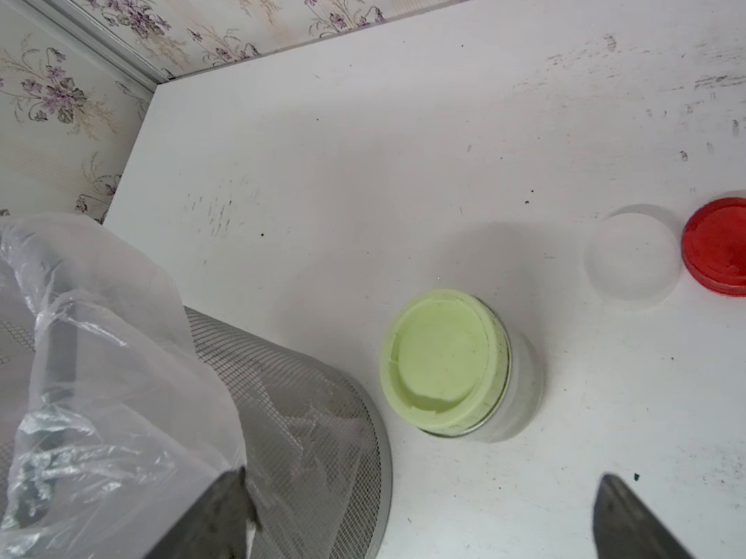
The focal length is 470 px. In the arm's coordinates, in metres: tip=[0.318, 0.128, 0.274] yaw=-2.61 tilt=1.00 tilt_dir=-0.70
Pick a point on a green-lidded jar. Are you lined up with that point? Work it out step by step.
Green-lidded jar: pixel (460, 374)
Spot straight below the gripper: (599, 487)
Error right in the picture ≈ -0.056 m
Error up in the picture ≈ 0.055 m
Picture right, in the arm's axes = (cos(yaw), sin(yaw)) = (cos(-2.61), sin(-2.61)) = (-0.862, -0.507)
Picture up, in the arm's axes = (-sin(yaw), cos(yaw)) = (0.507, -0.862)
Move = error right · picture right + error up · picture up = -0.056 · (-0.862, -0.507) + 0.055 · (0.507, -0.862) = (0.076, -0.019) m
Goal = tip + move = (0.318, 0.128) + (0.076, -0.019) = (0.394, 0.109) m
Distance to move = √(0.076² + (-0.019)²) = 0.078 m
Lined up (within 0.02 m)? 0.078 ≥ 0.02, so no
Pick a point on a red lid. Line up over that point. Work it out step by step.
Red lid: pixel (736, 240)
Spot straight below the gripper: (599, 487)
Error right in the picture ≈ 0.112 m
Error up in the picture ≈ 0.142 m
Picture right, in the arm's axes = (cos(yaw), sin(yaw)) = (cos(-2.61), sin(-2.61)) = (-0.862, -0.507)
Picture up, in the arm's axes = (-sin(yaw), cos(yaw)) = (0.507, -0.862)
Move = error right · picture right + error up · picture up = 0.112 · (-0.862, -0.507) + 0.142 · (0.507, -0.862) = (-0.025, -0.179) m
Goal = tip + move = (0.318, 0.128) + (-0.025, -0.179) = (0.293, -0.051) m
Distance to move = √((-0.025)² + (-0.179)²) = 0.181 m
Already lined up (within 0.02 m)? 0.181 ≥ 0.02, so no
